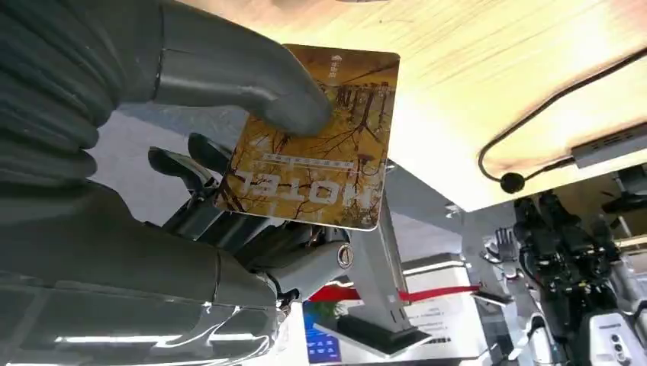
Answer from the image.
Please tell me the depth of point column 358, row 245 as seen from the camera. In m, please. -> 1.41 m
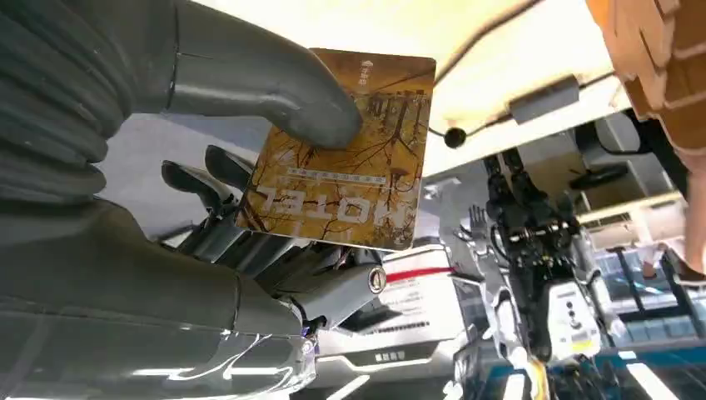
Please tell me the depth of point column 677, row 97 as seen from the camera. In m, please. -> 0.16 m
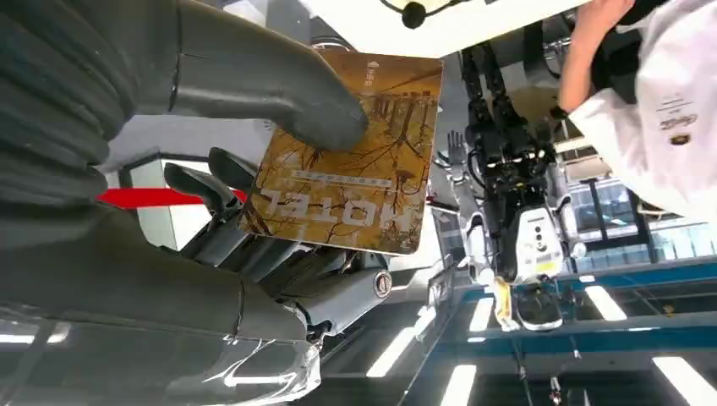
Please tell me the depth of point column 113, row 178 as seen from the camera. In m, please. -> 3.10 m
